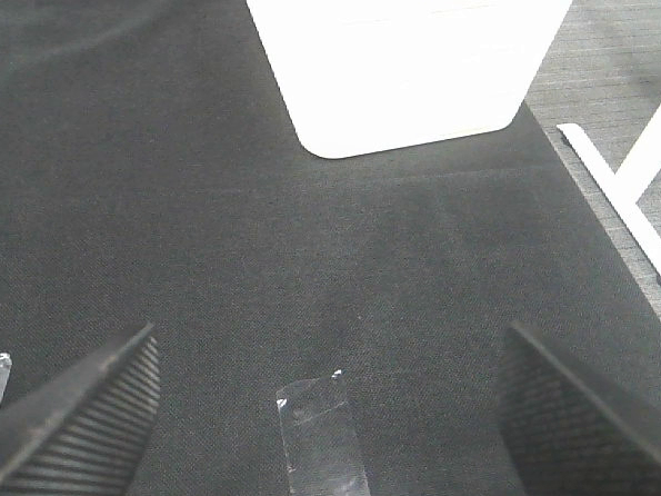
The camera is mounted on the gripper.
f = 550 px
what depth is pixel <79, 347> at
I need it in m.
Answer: Maybe 0.378 meters.
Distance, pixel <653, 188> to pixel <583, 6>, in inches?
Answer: ~35.0 inches
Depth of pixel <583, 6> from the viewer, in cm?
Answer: Somewhere near 194.4 centimeters.
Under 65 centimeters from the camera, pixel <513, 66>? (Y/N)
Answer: Y
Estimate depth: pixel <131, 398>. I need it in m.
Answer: 0.101 meters from the camera.
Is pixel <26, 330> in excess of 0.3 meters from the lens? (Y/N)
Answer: Y
